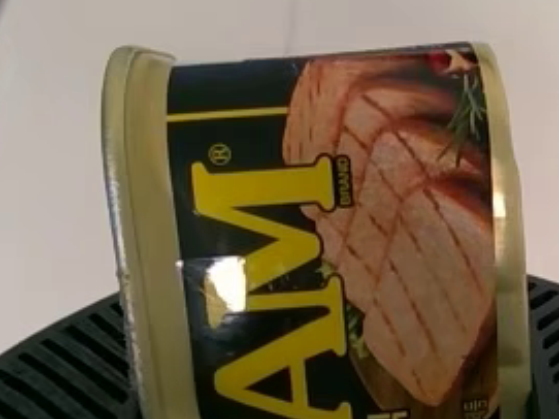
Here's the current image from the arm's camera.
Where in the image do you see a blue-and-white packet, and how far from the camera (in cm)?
I can't spot any blue-and-white packet.
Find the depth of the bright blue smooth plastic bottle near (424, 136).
I don't see the bright blue smooth plastic bottle anywhere in the frame.
